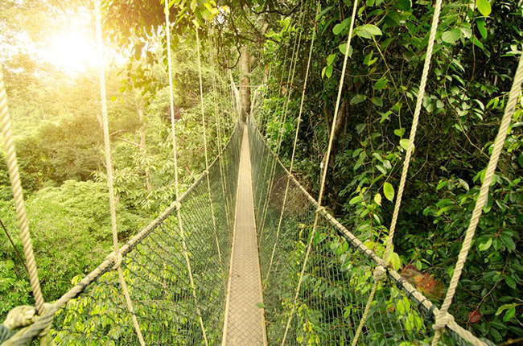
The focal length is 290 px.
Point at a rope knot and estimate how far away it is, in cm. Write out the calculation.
Position in the image: (20, 317)
Edges: (4, 325), (35, 309)
Size in the image = sqrt((35 - 4)^2 + (325 - 309)^2) = 35 px
True size: about 10.1 cm
Depth = focal length * true size / size in the image = 290 * 10.1 / 35 = 83.7 cm
